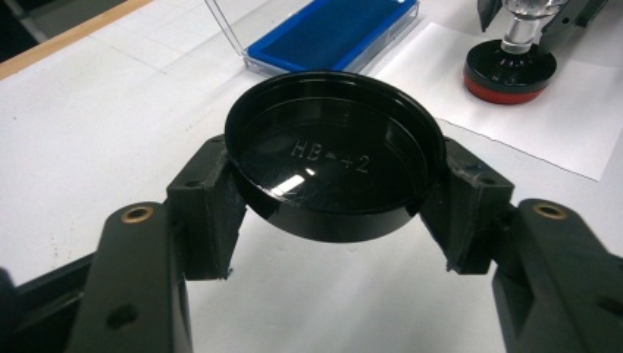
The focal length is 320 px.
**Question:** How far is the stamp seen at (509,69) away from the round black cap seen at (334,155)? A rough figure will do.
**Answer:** About 7 inches apart.

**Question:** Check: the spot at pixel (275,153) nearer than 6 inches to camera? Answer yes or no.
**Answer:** Yes

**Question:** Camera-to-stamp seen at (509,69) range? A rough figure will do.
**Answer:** That's 8 inches.

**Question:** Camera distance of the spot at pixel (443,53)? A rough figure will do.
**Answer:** It's roughly 10 inches from the lens.

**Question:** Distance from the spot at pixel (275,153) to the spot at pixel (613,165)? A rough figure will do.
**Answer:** Around 7 inches.

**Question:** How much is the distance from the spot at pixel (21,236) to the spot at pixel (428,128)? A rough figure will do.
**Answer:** They're about 9 inches apart.

